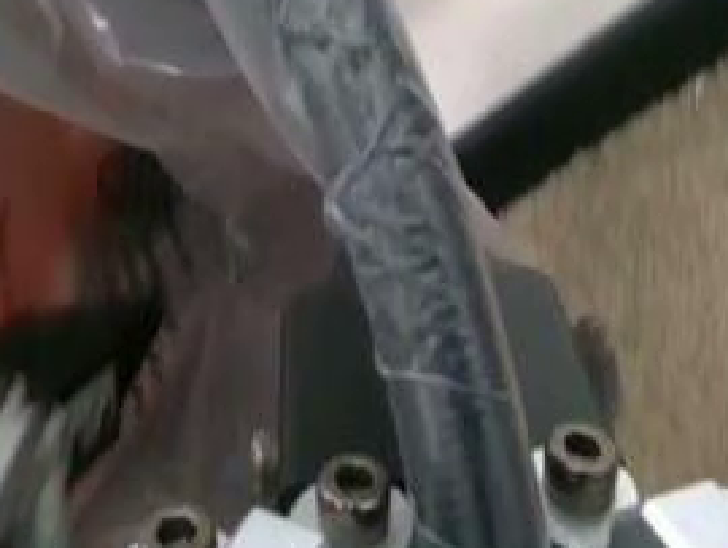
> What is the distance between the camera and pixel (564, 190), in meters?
0.493
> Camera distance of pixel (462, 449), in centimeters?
8.5
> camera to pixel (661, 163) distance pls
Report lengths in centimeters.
46.5
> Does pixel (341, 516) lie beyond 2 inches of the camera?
Yes.
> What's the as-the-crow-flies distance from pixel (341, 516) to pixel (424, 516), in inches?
0.3
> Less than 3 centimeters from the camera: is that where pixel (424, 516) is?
No.
